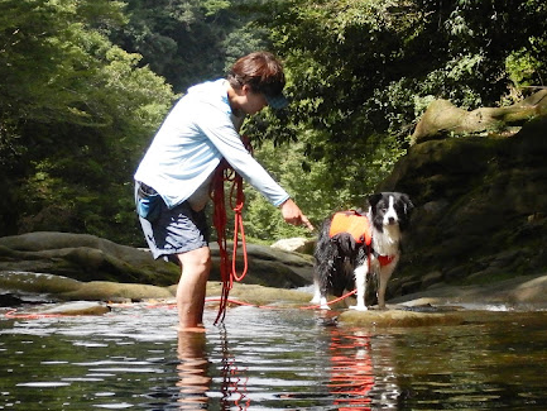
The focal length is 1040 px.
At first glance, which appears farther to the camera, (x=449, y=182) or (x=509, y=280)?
(x=449, y=182)

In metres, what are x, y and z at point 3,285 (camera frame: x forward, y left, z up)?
(14.03, 3.61, -1.06)

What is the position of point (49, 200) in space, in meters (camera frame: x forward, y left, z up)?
(39.24, 8.37, 0.19)

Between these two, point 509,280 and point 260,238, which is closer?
point 509,280

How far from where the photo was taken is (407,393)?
4300mm

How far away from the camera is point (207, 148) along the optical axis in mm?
6990

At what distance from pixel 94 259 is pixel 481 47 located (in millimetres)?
9319

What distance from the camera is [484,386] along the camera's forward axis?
177 inches

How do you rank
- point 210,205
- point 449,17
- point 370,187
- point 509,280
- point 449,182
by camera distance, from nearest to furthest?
point 509,280, point 449,182, point 449,17, point 370,187, point 210,205

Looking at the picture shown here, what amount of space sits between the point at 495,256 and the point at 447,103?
18.0 feet

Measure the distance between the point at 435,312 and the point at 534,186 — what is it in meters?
7.02

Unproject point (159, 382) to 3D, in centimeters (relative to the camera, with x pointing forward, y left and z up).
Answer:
(473, 51, -80)

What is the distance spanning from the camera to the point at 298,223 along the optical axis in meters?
6.47

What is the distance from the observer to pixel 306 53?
27.1 metres

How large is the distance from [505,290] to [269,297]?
3385 millimetres

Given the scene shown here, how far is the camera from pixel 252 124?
28310 millimetres

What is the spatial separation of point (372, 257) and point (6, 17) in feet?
72.5

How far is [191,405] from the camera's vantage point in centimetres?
399

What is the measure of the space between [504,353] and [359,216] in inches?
211

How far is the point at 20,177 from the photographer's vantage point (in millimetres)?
39154

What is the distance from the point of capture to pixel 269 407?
396 centimetres

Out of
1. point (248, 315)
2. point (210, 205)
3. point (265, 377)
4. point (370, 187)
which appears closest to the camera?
point (265, 377)
